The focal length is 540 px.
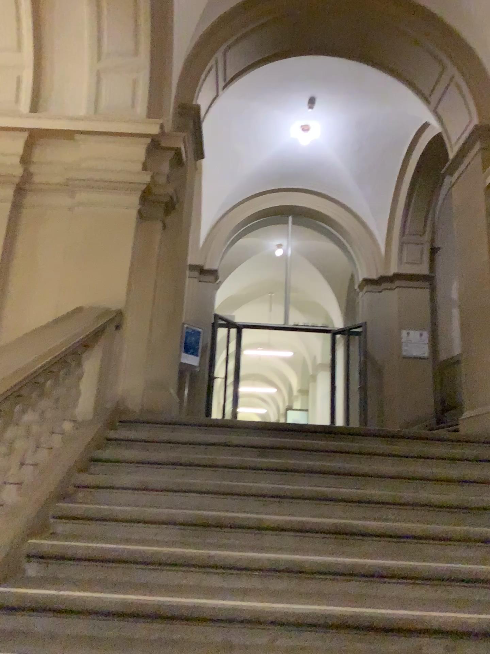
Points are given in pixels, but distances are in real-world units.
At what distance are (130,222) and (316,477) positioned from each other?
103 inches

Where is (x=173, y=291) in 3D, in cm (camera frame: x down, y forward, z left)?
(-31, 500, 67)

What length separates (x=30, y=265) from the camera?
467 cm

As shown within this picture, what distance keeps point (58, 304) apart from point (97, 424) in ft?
3.78

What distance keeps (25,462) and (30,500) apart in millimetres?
201

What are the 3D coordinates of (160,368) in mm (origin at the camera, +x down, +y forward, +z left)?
(383, 4883, 766)

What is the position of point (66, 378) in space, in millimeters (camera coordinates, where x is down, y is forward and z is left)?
(345, 3543, 1172)

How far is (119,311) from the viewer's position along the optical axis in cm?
447

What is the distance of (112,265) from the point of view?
15.0 ft

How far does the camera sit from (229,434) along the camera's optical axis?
4.12 metres

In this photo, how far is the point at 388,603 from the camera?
240cm

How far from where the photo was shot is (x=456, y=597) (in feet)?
8.10

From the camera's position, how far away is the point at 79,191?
15.5 feet

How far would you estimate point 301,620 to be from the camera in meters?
2.35

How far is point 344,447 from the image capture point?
13.0ft
